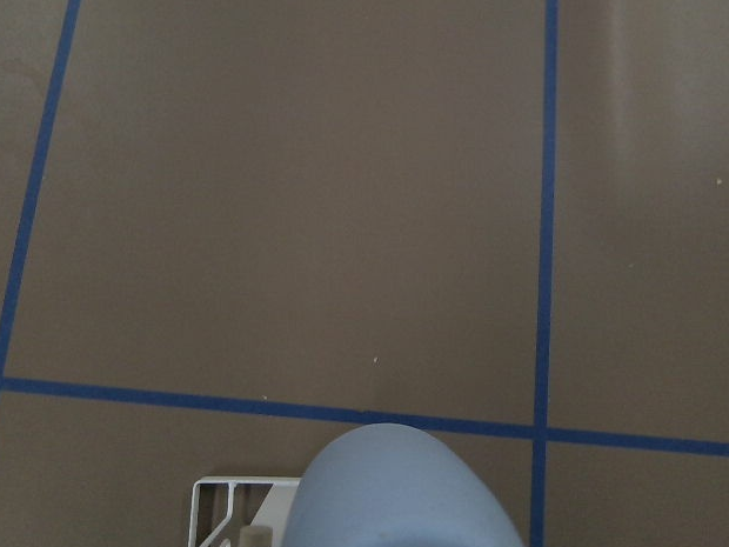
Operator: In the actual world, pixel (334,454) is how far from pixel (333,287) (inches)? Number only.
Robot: 10.4
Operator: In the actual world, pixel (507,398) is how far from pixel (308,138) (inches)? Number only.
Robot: 10.2
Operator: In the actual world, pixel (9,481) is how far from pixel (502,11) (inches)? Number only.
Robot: 21.3
